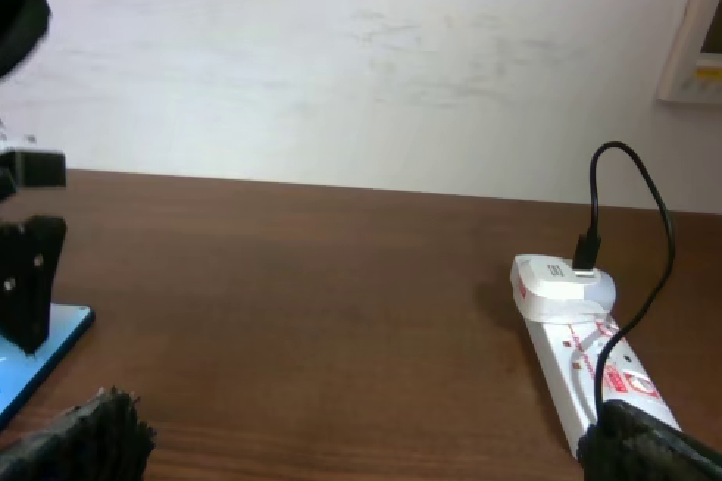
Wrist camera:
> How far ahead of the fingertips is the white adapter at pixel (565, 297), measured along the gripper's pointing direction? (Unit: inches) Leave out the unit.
9.0
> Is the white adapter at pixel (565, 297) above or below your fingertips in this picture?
above
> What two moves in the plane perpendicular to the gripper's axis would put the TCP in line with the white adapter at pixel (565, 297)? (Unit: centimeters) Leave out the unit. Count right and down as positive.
(14.2, 10.9)
